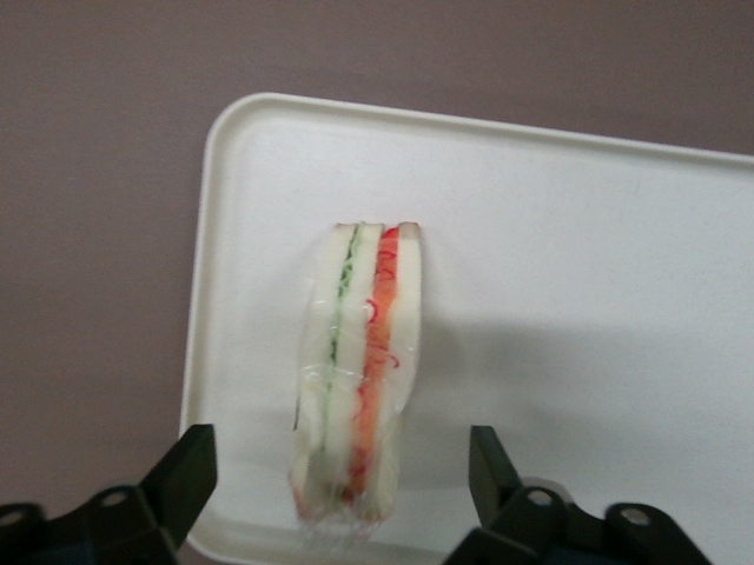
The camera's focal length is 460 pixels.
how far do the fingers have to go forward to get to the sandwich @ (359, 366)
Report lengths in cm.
About 2.9 cm.
